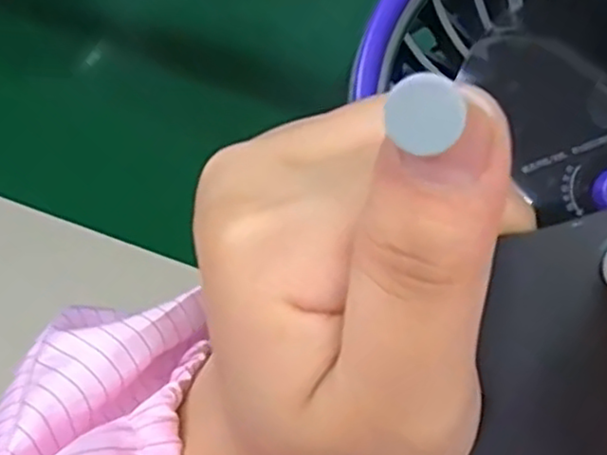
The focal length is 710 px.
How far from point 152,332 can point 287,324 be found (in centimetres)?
9.4

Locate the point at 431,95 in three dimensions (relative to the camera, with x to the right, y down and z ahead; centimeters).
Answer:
(1.5, -1.6, 8.6)

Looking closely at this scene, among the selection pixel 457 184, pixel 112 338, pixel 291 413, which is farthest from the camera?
pixel 112 338

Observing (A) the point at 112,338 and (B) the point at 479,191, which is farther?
(A) the point at 112,338

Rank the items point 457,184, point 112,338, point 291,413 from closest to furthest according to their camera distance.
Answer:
1. point 457,184
2. point 291,413
3. point 112,338

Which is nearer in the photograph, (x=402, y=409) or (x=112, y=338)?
(x=402, y=409)

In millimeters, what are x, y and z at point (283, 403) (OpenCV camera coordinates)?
(-3, 28, 114)

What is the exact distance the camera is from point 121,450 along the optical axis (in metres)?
0.165

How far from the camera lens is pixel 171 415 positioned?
0.176 metres

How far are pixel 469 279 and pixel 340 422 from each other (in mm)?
31

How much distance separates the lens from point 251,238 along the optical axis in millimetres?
111

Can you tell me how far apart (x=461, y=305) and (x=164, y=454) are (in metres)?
0.100

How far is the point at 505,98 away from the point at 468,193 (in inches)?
4.54

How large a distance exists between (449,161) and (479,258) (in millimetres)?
15

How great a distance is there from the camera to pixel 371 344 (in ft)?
0.341

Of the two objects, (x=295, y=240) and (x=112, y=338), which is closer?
(x=295, y=240)

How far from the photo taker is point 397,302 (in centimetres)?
9.9

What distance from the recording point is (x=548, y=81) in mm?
197

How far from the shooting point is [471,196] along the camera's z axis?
0.308 feet

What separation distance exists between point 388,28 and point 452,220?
0.382 ft

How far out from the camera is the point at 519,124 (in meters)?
0.201

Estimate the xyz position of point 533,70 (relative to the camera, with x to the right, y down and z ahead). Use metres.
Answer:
(0.064, -0.043, 0.197)

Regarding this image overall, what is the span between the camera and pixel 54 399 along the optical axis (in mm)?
176
